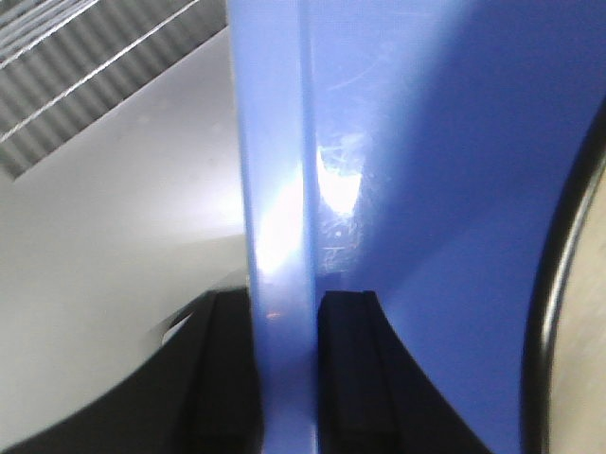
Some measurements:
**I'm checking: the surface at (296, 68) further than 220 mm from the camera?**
no

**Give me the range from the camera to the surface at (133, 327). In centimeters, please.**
around 103.5 cm

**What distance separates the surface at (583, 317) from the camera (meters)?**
around 0.126 m

